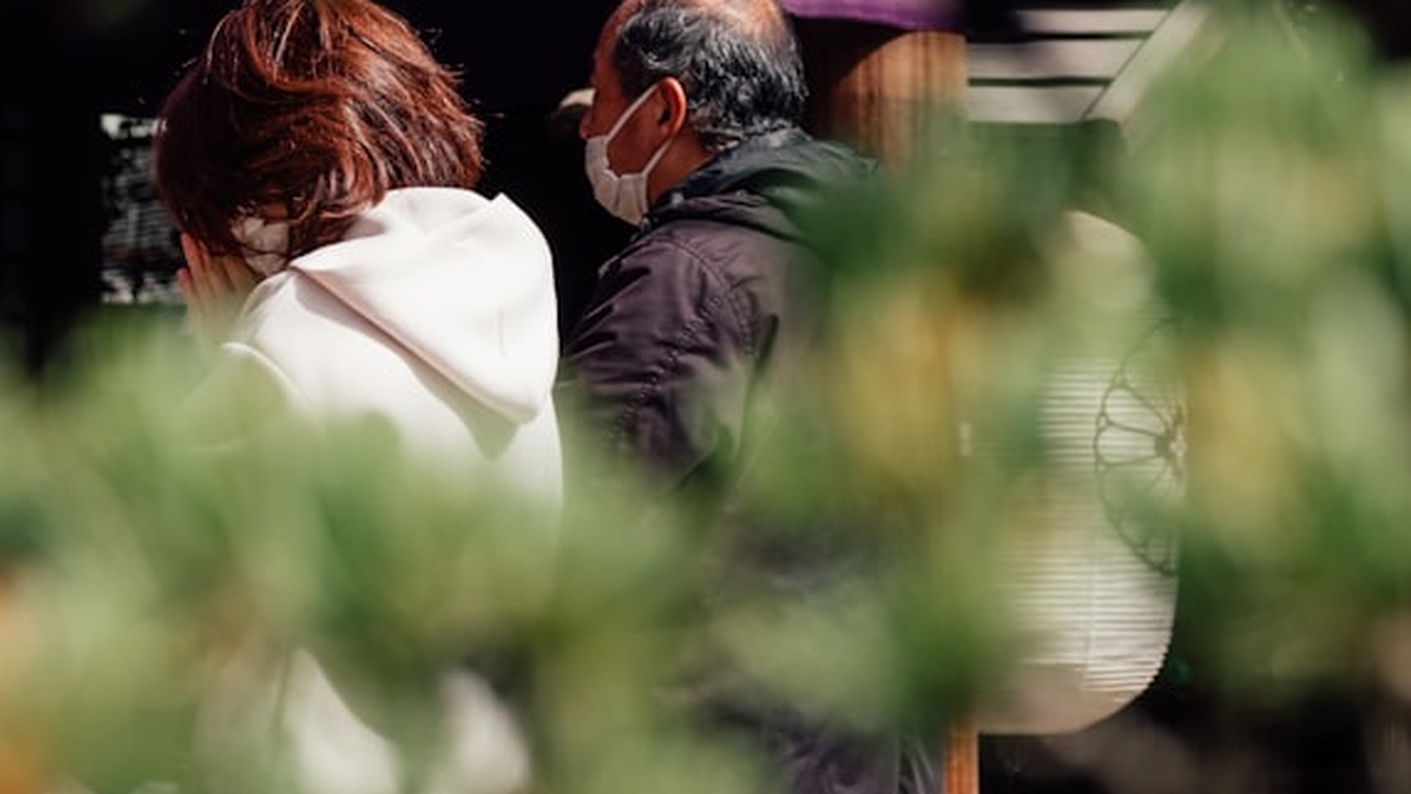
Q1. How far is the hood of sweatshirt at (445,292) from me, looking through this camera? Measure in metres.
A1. 4.26

